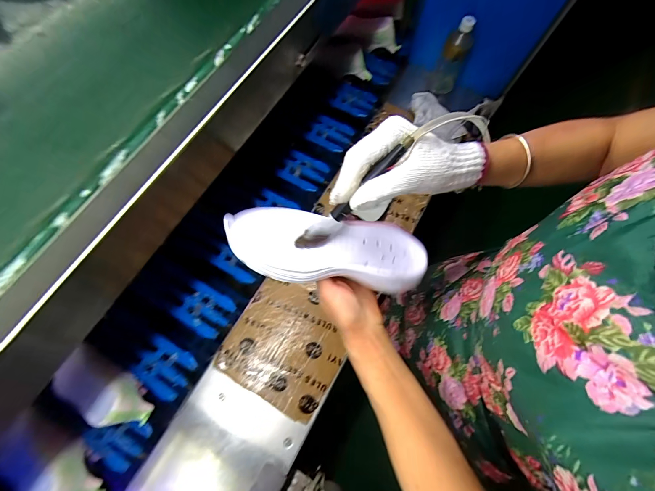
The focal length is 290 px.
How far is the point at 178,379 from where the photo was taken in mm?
600

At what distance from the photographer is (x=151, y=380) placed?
0.605m

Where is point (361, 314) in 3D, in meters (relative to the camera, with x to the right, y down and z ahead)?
(0.039, 0.080, 0.339)

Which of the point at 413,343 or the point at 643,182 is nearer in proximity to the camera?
the point at 643,182

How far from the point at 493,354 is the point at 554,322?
65 mm

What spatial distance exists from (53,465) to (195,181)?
57.1 cm

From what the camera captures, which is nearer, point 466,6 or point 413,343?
point 413,343

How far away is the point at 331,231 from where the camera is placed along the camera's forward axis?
13.25 inches

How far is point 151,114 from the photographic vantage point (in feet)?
1.036

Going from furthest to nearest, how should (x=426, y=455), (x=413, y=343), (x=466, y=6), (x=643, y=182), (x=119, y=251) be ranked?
(x=119, y=251) > (x=466, y=6) > (x=413, y=343) > (x=426, y=455) > (x=643, y=182)

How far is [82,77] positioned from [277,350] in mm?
517

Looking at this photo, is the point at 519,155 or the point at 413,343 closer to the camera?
the point at 519,155

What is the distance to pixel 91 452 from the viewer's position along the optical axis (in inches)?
22.18

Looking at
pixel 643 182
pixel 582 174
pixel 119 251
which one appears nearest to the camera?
pixel 643 182

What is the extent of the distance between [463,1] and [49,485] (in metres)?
1.054

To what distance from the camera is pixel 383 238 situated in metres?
0.373

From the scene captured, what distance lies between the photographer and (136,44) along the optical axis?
351mm

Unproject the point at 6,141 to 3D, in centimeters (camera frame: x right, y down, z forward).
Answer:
(-33.3, -10.8, 30.2)

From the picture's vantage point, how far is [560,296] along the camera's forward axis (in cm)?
19.3

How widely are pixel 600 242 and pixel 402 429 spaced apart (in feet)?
0.796

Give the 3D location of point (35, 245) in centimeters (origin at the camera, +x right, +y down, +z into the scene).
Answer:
(-26.4, 0.0, 26.4)

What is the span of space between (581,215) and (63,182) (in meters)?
0.470

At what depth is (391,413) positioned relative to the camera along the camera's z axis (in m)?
0.307
